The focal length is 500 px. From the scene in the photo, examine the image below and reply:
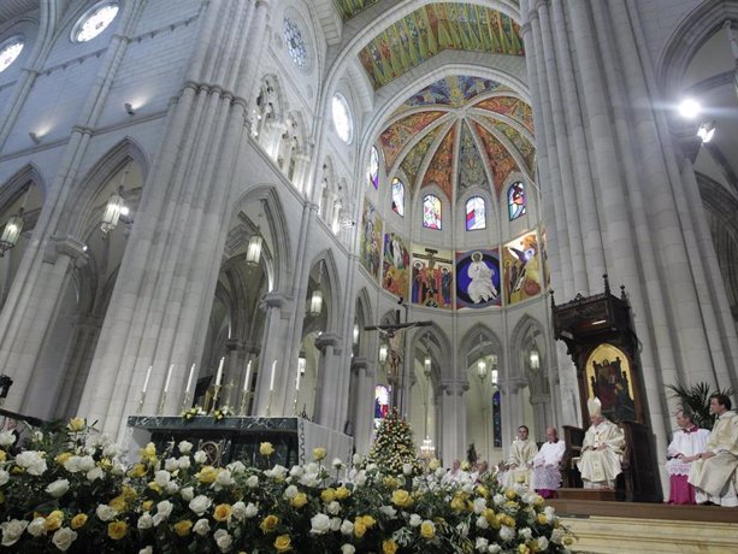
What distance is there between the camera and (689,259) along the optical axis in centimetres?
717

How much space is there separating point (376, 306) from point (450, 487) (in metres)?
18.0

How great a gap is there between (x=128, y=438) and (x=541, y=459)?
5.84m

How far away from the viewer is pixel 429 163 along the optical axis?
78.6ft

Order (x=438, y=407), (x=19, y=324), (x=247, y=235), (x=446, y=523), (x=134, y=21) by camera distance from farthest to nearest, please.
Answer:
1. (x=438, y=407)
2. (x=247, y=235)
3. (x=134, y=21)
4. (x=19, y=324)
5. (x=446, y=523)

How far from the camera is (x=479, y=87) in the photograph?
69.5 ft

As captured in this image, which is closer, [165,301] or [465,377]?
[165,301]

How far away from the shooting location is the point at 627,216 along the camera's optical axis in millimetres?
7622

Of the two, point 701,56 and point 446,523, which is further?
point 701,56

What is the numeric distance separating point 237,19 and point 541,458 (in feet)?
39.8

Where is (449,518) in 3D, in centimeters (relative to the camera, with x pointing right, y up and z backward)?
(31, -93, -193)

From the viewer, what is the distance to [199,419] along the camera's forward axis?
5.69 meters

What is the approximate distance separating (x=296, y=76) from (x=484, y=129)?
410 inches

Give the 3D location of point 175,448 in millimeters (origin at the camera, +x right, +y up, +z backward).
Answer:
(-2293, -2031, -5946)

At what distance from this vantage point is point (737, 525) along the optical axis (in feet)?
13.3

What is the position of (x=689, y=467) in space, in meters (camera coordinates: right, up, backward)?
(3.53, -2.10, -5.46)

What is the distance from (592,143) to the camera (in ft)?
28.2

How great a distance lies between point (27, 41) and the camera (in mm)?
17222

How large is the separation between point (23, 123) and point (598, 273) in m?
15.4

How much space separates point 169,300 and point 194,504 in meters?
8.64

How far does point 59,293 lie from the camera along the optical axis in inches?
432

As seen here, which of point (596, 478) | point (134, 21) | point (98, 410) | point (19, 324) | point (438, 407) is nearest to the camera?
point (596, 478)
